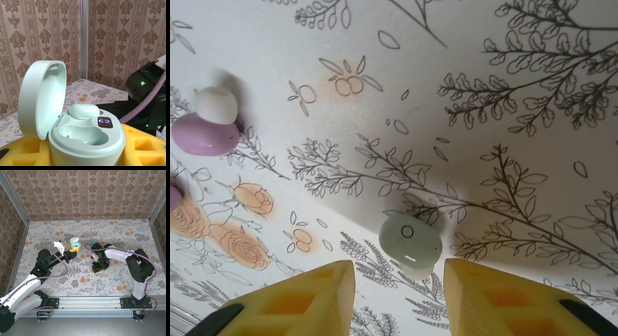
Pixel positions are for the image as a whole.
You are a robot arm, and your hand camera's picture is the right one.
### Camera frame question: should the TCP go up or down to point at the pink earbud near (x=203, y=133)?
up

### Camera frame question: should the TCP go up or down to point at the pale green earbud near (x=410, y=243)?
up

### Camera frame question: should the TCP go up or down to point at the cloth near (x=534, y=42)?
up

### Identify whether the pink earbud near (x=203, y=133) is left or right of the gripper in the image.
left

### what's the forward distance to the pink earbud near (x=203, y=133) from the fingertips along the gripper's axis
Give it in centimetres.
1.5

